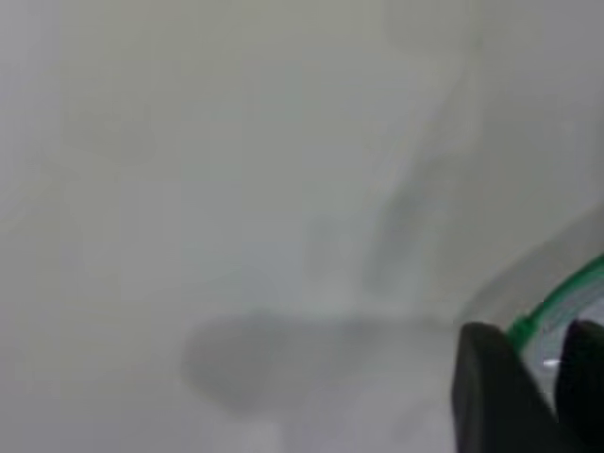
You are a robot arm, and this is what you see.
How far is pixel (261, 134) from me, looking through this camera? 24.4 centimeters
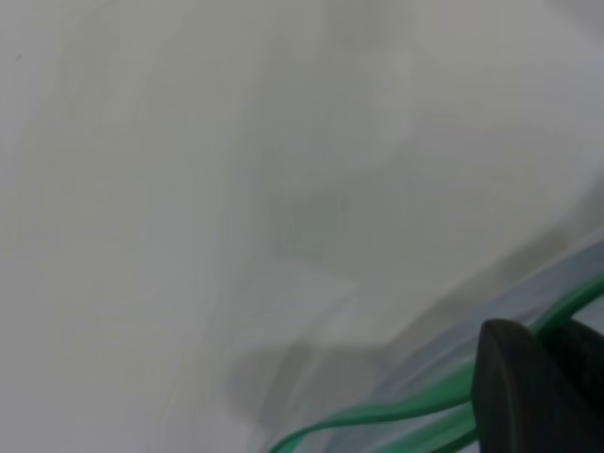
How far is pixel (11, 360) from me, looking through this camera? 22.3 centimeters
